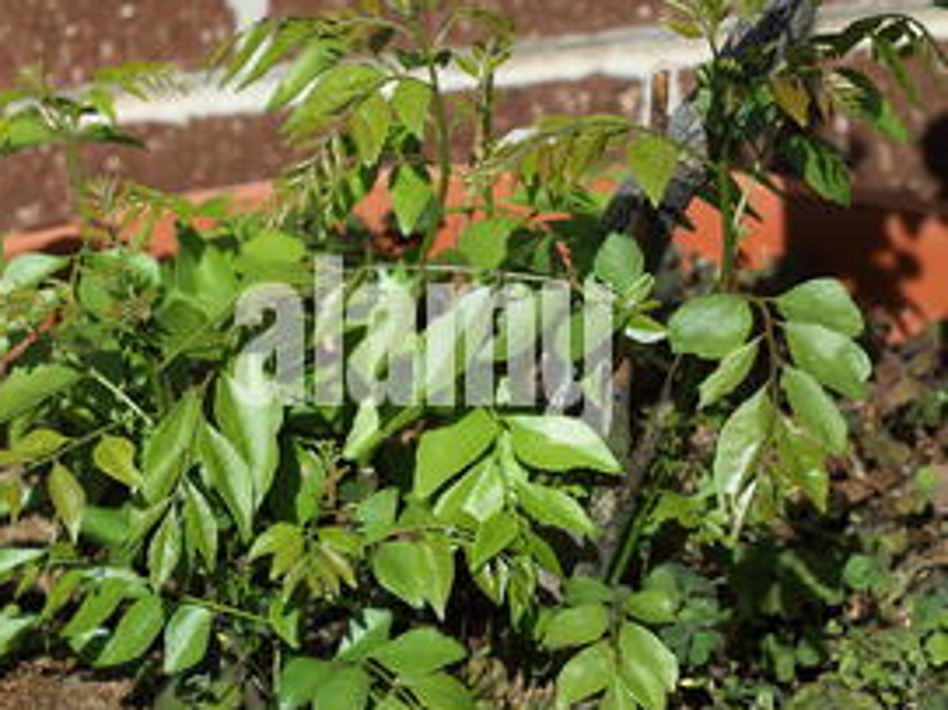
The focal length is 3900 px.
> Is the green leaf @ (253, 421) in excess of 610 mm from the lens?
Yes
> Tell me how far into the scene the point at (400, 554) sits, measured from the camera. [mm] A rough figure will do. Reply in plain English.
In camera coordinates, the point at (400, 554) has a depth of 974 mm.
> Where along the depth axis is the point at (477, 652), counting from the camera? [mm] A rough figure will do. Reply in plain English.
The camera sees the point at (477, 652) at a depth of 1062 mm.
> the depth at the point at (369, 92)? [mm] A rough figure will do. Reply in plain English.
The camera is separated from the point at (369, 92) by 934 mm.
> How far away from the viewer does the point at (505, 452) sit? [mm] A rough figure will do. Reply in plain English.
The image puts the point at (505, 452) at a depth of 957 mm.
